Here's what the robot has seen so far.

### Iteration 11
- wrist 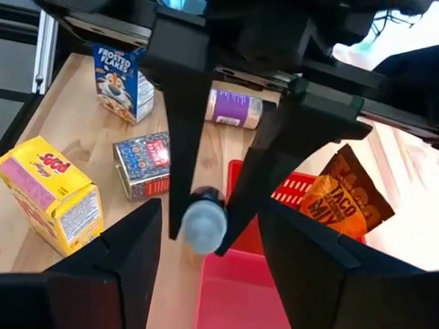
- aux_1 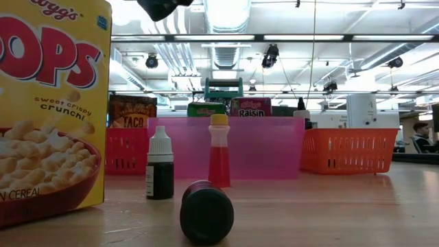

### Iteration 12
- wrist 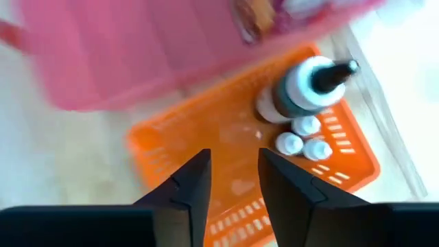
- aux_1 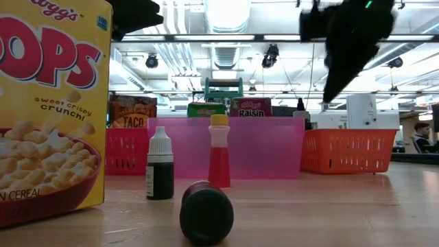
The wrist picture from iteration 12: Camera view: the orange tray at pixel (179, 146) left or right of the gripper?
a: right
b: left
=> b
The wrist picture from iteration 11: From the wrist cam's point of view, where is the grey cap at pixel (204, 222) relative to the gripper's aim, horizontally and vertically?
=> 5 mm left, 4 mm down.
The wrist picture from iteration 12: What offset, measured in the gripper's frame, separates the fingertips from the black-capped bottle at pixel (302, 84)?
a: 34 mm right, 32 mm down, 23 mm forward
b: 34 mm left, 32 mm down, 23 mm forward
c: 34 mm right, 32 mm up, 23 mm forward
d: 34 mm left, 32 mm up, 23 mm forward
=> c
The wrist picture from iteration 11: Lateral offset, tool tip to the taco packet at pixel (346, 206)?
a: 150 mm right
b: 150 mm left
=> a
